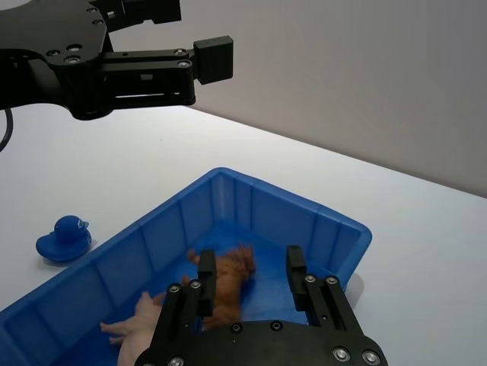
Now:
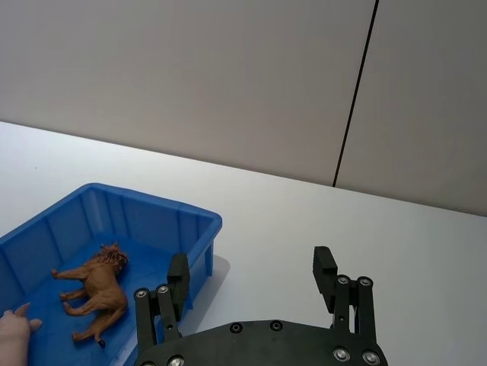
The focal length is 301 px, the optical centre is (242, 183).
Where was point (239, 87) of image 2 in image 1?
[389, 67]
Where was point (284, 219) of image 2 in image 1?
[430, 236]
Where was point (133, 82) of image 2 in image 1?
[262, 57]
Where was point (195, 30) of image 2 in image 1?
out of view
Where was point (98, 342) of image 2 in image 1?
hidden
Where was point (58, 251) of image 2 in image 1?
[185, 234]
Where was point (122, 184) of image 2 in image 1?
[242, 167]
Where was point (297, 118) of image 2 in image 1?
[464, 111]
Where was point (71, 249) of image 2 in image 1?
[196, 233]
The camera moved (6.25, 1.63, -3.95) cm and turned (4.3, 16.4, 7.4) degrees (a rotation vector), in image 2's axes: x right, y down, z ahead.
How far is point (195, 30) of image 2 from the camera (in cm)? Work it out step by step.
Match in image 1: out of view, so can't triangulate
Estimated depth ~ 47.4 cm
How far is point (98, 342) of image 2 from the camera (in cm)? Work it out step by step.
Match in image 1: hidden, so can't triangulate
Estimated depth ~ 26.0 cm
